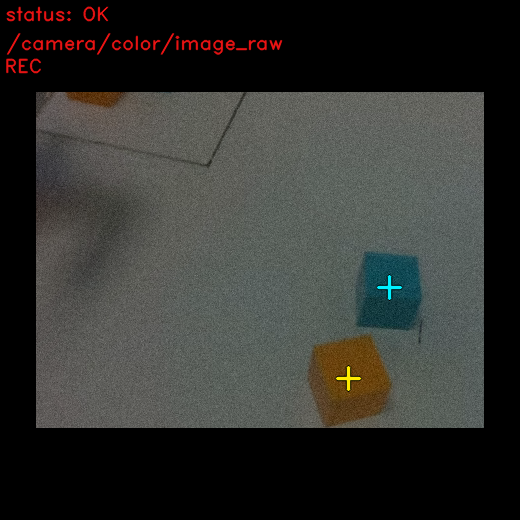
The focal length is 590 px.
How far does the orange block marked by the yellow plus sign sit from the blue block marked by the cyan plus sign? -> 8.2 cm
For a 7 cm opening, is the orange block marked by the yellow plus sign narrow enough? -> yes
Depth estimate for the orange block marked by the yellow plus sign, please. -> 36.8 cm
